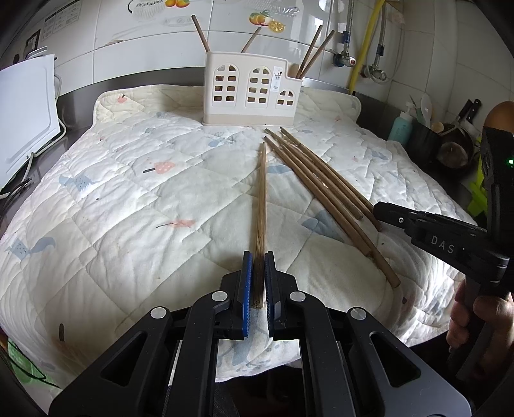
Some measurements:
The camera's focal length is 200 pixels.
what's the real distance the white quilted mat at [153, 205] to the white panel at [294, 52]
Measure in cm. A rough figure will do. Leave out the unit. 54
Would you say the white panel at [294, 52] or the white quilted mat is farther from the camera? white panel
